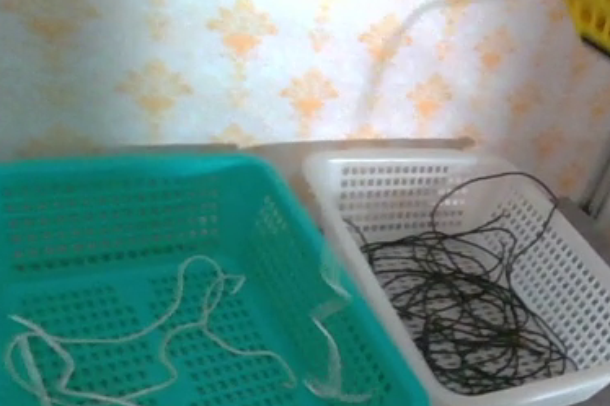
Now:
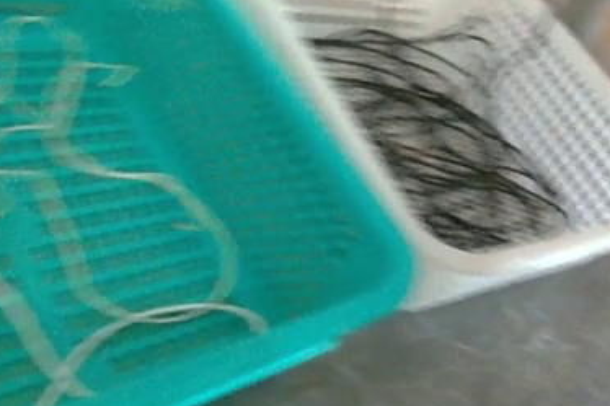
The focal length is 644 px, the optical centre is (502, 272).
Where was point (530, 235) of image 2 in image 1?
[539, 380]
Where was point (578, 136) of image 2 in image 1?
[576, 298]
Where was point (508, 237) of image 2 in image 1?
[520, 382]
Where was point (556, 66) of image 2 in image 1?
[558, 246]
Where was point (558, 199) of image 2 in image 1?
[565, 350]
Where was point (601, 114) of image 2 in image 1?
[591, 281]
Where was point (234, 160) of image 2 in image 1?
[317, 339]
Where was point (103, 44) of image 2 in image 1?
[238, 263]
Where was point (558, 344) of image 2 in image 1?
out of view
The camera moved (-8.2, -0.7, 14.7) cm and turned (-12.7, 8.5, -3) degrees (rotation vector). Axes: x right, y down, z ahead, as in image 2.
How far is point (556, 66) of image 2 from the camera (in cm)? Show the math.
Match in image 1: (558, 246)
Lens distortion: small
Without the rotation = (558, 246) rotated by (12.7, -8.5, 3) degrees = (467, 100)
Shift in x = 467 - 556 = -89 px
Pixels from centre = 467 - 502 = -35 px
Depth = (focal length * move right - pixels from centre * move ahead) / shift = (644 * (-8.2) - (-35) * 14.7) / (-89) = (-5280.8 - (-514.5)) / (-89) = -4766.3 / (-89) = 53.6 cm
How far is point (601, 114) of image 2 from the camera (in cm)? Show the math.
Match in image 1: (591, 281)
Lens distortion: small
Without the rotation = (591, 281) rotated by (12.7, -8.5, 3) degrees = (499, 139)
Shift in x = 499 - 601 = -102 px
Pixels from centre = 499 - 502 = -3 px
Depth = (focal length * move right - pixels from centre * move ahead) / shift = (644 * (-8.2) - (-3) * 14.7) / (-102) = (-5280.8 - (-44.1)) / (-102) = -5236.7 / (-102) = 51.3 cm
